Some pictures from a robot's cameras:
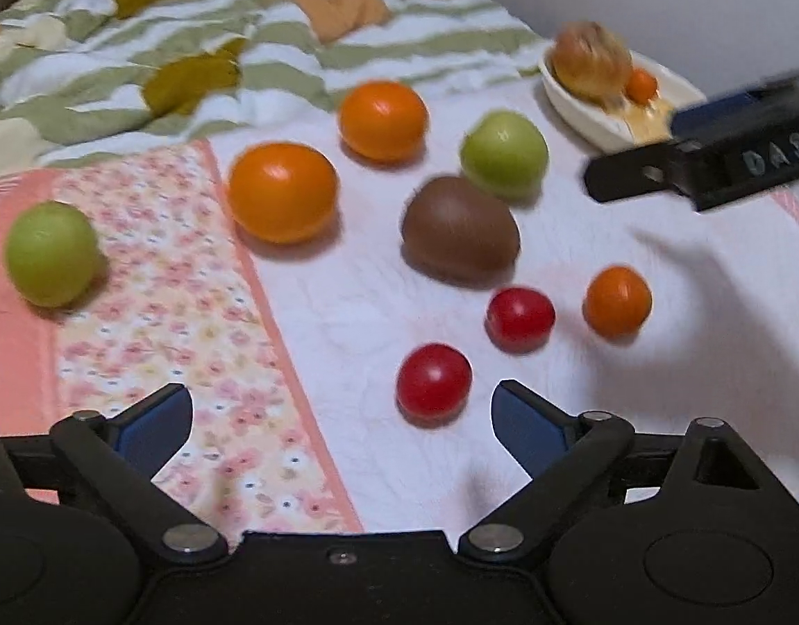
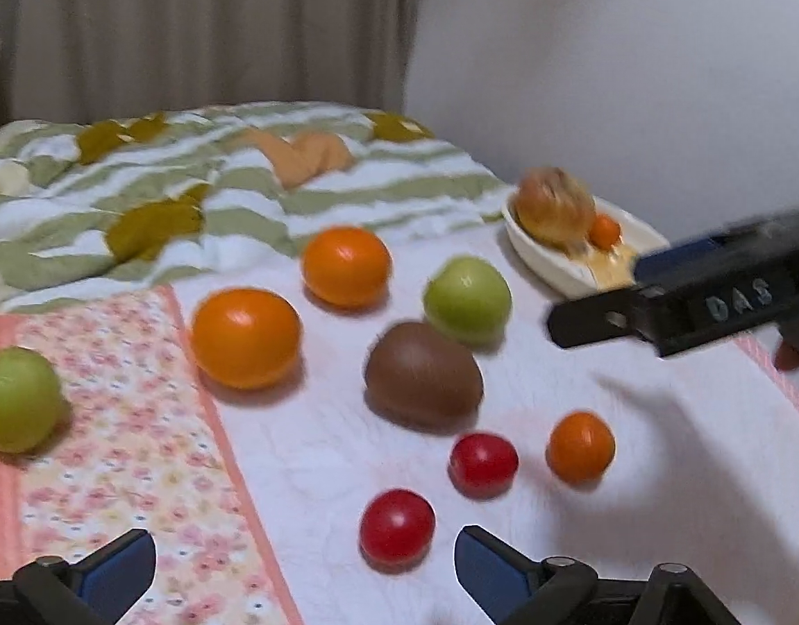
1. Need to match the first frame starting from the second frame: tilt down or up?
down
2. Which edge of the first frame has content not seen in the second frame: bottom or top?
bottom
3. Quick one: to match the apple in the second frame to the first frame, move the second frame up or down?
up
